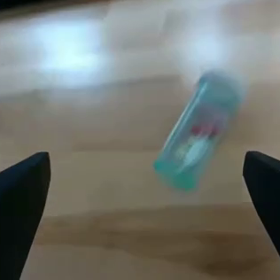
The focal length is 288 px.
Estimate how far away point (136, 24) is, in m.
0.24
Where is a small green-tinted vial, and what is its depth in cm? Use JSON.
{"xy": [197, 143], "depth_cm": 15.5}
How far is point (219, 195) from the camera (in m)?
0.14
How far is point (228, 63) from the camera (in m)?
0.19
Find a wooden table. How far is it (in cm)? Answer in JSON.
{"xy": [67, 67], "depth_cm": 23.3}
